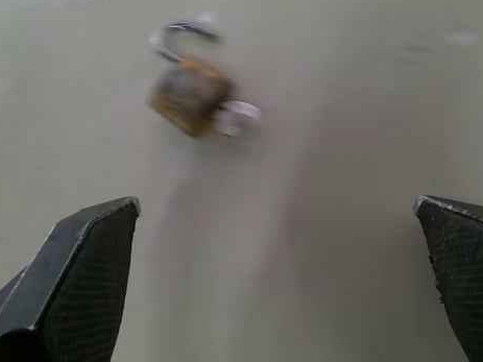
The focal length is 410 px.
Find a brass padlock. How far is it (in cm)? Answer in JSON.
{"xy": [189, 95], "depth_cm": 12.2}
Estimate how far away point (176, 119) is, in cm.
12.4
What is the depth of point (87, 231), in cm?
7.2
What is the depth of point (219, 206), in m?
0.117
